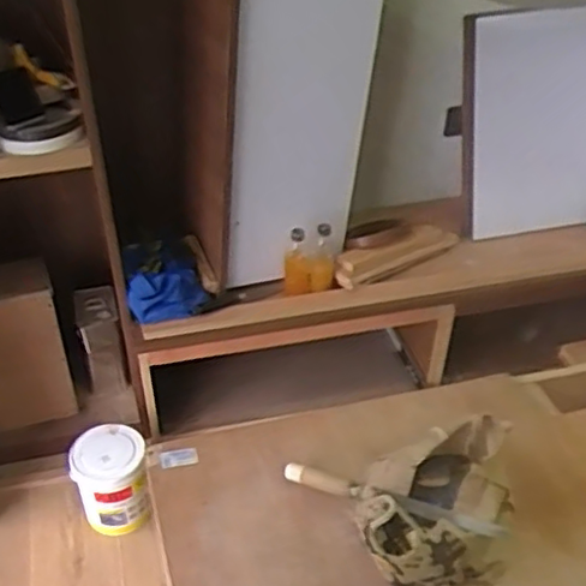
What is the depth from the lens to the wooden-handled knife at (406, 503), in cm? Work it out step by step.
Edge pixels: (283, 470), (502, 533)
Physical size parallel to the image plane: about 29.9 cm
Size in pixels = sqrt((502 - 283)^2 + (533 - 470)^2) = 228 px
Focal length: about 750 px
Depth = focal length * physical size / size in pixels = 750 * 29.9 / 228 = 98.4 cm
